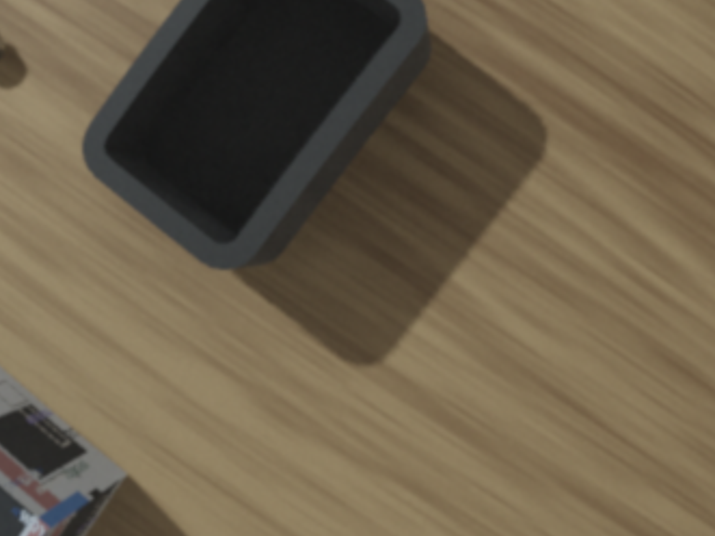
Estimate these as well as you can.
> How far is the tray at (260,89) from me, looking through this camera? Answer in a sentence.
The tray at (260,89) is at a depth of 11.2 inches.
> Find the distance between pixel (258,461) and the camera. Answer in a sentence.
Looking through the camera, pixel (258,461) is about 11.5 inches away.
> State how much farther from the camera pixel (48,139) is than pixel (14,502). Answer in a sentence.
The difference in camera distance, pixel (48,139) minus pixel (14,502), is 2.4 inches.
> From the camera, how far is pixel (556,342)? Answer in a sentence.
The camera's distance to pixel (556,342) comes out to 11.0 inches.
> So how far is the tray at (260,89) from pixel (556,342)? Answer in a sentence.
Taking depth into account, the tray at (260,89) and pixel (556,342) are 4.6 inches apart.
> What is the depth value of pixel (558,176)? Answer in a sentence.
Pixel (558,176) appears at a camera distance of 11.0 inches.
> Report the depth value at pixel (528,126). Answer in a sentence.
Along the camera's viewing axis, pixel (528,126) is 11.0 inches out.
